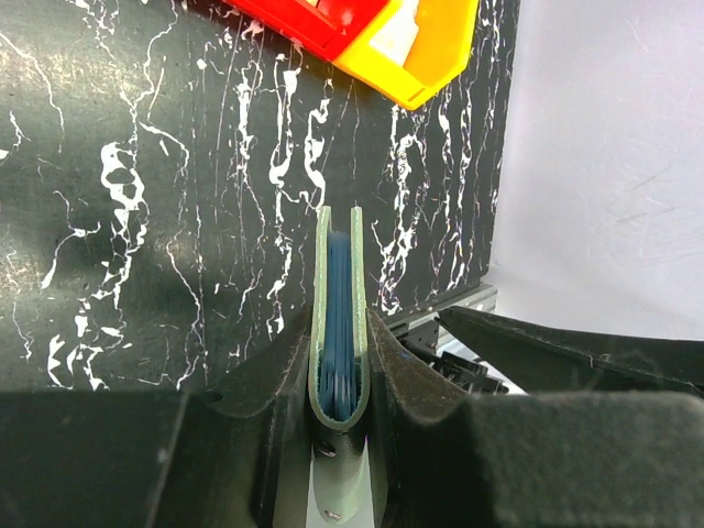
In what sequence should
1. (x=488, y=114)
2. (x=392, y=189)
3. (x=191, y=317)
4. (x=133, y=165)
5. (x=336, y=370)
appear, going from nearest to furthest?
(x=336, y=370)
(x=133, y=165)
(x=191, y=317)
(x=392, y=189)
(x=488, y=114)

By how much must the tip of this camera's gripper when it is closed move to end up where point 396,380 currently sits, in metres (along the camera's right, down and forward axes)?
(0.012, 0.004, -0.065)

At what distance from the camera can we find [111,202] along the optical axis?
276 millimetres

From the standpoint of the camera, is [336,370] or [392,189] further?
[392,189]

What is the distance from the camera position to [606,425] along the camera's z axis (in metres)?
0.032

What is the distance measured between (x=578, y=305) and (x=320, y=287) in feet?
2.122

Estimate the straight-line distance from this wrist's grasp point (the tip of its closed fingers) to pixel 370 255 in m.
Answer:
0.337

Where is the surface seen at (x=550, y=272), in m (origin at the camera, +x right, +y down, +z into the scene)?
(0.324, 0.007, 0.672)

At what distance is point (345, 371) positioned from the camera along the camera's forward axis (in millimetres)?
107

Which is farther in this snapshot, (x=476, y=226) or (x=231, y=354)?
(x=476, y=226)

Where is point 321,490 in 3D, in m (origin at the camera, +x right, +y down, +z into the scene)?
(-0.006, 0.063, 0.122)

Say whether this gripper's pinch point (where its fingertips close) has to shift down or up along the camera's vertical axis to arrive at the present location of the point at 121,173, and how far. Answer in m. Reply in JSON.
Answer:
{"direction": "up", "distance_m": 0.079}

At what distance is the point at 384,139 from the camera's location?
1.504 feet

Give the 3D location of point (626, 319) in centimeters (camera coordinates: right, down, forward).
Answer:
(40.6, 7.5, 61.2)

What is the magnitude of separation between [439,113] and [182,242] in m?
0.354

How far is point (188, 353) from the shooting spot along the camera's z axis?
0.341m

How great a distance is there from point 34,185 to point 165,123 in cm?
8.8

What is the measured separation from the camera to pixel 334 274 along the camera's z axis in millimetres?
126

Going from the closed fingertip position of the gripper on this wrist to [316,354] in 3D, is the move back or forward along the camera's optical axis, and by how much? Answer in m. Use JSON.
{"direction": "back", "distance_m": 0.045}

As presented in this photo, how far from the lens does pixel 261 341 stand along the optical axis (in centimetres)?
39.4

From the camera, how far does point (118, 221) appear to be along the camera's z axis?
0.924 ft

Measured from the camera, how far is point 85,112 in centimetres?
25.4

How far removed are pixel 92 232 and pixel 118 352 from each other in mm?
87

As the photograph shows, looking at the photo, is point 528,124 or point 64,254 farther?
point 528,124

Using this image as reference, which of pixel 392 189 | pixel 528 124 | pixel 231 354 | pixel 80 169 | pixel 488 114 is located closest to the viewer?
pixel 80 169

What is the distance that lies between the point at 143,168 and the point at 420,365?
0.260 meters

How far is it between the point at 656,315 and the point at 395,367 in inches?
25.59
